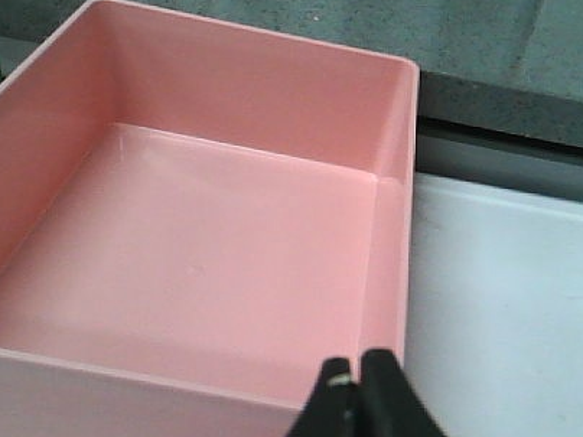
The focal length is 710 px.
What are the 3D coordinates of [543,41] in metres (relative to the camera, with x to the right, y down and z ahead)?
(0.219, -0.155, 0.604)

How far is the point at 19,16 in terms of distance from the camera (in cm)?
55.5

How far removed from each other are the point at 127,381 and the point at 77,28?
30.0 centimetres

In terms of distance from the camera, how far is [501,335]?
45.8cm

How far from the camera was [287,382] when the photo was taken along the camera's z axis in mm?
403

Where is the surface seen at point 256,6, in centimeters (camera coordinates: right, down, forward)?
(-2.8, -17.0, 57.6)

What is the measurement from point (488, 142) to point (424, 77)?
8.4cm

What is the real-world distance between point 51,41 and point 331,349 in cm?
26.2

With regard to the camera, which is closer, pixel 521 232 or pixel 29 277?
pixel 29 277

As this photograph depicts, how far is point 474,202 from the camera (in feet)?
1.861

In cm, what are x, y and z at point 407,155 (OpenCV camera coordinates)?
(6.8, -3.8, 41.5)

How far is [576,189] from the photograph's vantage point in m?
0.578

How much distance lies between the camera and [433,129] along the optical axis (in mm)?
568

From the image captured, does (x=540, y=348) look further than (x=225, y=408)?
Yes

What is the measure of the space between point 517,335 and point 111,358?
0.253 metres

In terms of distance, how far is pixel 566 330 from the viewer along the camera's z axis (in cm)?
46.8

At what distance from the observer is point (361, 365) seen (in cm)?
10.9

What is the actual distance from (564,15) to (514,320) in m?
0.346

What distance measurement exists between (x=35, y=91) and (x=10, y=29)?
142mm

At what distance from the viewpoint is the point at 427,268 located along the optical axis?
19.63 inches

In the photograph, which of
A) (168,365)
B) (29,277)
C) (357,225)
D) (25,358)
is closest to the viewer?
(25,358)

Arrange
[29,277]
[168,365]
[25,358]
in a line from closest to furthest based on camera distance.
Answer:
1. [25,358]
2. [168,365]
3. [29,277]

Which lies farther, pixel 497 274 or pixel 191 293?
pixel 497 274
